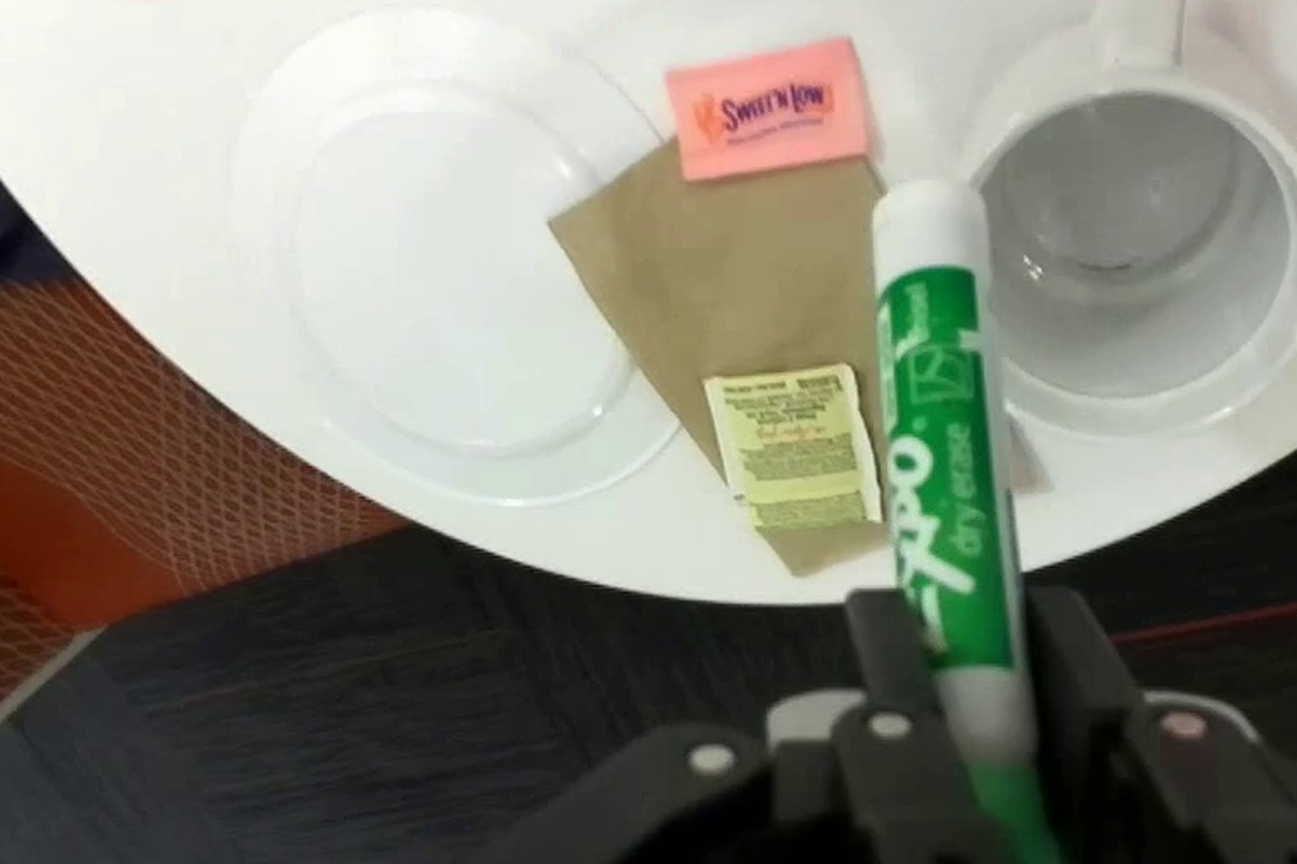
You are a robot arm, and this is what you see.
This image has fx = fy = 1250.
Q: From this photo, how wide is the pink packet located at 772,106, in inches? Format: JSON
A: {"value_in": 1.3}
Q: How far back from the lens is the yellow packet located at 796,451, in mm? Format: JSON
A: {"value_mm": 457}
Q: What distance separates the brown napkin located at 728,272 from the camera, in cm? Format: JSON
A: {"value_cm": 42.8}
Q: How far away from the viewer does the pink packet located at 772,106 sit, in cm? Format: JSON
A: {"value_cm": 39.5}
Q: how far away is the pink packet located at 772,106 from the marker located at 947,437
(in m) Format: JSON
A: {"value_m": 0.255}
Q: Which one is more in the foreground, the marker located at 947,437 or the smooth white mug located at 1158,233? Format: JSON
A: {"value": "marker"}
